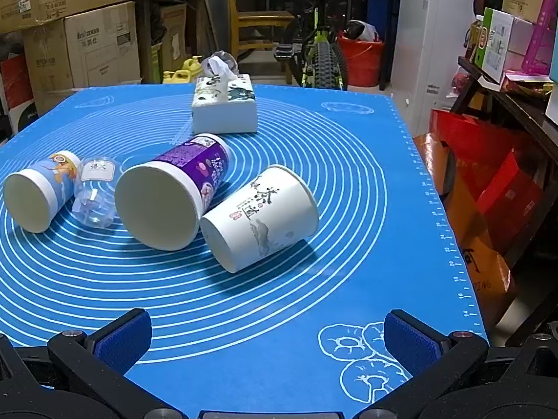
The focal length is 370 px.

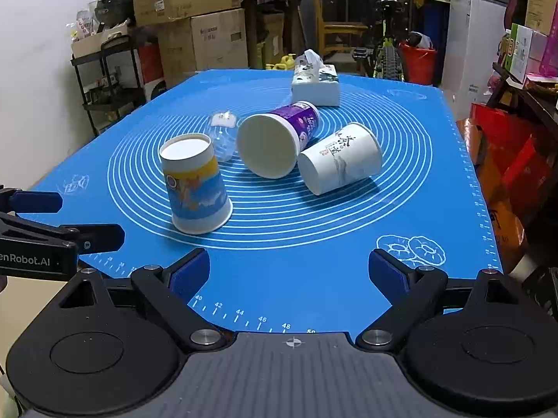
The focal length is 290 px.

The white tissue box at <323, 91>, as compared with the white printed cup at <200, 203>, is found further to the right in the image.
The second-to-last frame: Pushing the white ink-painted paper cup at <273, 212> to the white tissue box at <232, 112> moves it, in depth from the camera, farther
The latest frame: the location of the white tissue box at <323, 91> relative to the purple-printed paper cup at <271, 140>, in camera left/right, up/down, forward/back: 80 millimetres to the right, 122 millimetres up and 185 millimetres forward
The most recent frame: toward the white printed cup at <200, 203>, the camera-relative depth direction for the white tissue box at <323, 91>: closer
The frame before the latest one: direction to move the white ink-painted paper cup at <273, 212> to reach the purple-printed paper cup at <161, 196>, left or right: left
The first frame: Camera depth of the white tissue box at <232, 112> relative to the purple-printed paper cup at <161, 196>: farther.
